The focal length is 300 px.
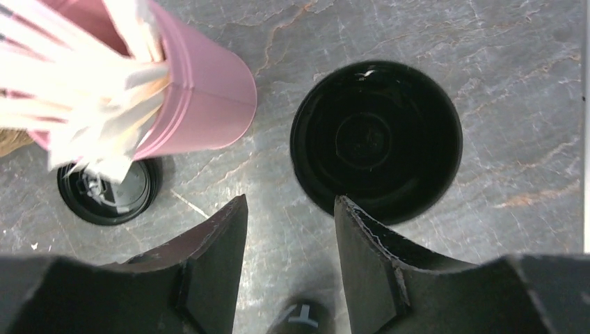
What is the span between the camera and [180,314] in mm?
62

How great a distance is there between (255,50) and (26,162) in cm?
31.6

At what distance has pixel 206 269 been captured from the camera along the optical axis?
0.08 meters

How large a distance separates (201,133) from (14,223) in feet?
1.13

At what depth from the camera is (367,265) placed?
0.08 m

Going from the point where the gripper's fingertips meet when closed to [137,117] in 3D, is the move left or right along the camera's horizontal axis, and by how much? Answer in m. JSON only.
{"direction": "left", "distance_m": 0.064}

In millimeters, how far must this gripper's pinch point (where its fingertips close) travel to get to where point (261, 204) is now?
175

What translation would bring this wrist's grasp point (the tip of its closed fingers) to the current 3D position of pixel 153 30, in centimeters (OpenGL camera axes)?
(-6.9, 8.6, -0.1)

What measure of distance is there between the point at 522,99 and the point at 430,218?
13.5 centimetres

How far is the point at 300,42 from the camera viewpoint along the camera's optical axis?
293 mm

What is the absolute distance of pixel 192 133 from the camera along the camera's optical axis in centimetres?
20.4

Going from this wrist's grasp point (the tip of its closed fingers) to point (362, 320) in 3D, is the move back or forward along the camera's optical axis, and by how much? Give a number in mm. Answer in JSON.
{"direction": "back", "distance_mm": 60}

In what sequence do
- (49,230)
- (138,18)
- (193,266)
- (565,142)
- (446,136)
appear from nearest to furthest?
(193,266)
(138,18)
(446,136)
(565,142)
(49,230)

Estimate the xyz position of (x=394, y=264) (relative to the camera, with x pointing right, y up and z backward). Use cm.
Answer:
(2.2, -2.1, -6.6)

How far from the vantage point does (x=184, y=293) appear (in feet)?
0.21

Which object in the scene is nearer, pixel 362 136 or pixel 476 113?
pixel 362 136

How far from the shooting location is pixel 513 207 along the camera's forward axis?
27.9cm

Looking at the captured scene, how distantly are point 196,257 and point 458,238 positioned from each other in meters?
0.29

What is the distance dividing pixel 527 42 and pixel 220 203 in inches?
12.92

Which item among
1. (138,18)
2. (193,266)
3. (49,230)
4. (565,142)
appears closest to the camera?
(193,266)

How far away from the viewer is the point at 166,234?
0.34 metres

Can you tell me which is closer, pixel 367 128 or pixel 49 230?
pixel 367 128

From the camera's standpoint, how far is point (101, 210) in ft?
1.06

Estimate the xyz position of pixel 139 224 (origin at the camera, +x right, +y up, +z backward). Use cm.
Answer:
(-18.0, -6.6, -34.9)

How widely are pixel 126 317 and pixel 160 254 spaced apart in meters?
0.03

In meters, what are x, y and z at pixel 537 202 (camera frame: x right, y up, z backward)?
(0.226, -0.032, -0.276)

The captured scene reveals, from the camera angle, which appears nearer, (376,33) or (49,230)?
(376,33)
